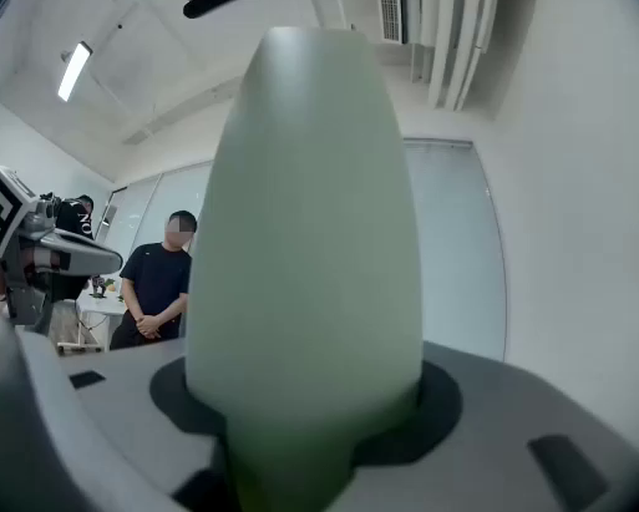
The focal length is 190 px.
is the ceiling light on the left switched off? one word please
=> no
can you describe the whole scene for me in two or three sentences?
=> a big, smooth, pale green tapered shape stands in the middle of the view, rising from a grey base with dark patches. behind it is a bright white room with frosted glass panels, pipes and a vent up on the ceiling, and a lit lamp. on the left there's part of a robot arm, a person in a dark t-shirt with hands clasped, and another person in black near a white table.
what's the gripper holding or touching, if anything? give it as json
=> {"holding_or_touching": "unclear; a smooth pale green tapered part fills the middle of the view, but it may be part of the gripper itself"}
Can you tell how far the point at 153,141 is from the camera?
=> 2116 mm
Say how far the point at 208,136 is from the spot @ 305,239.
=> 2412 mm
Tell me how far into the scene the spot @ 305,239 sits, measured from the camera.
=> 60 mm
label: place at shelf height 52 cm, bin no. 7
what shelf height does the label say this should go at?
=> it should go at a shelf height of 52 cm.
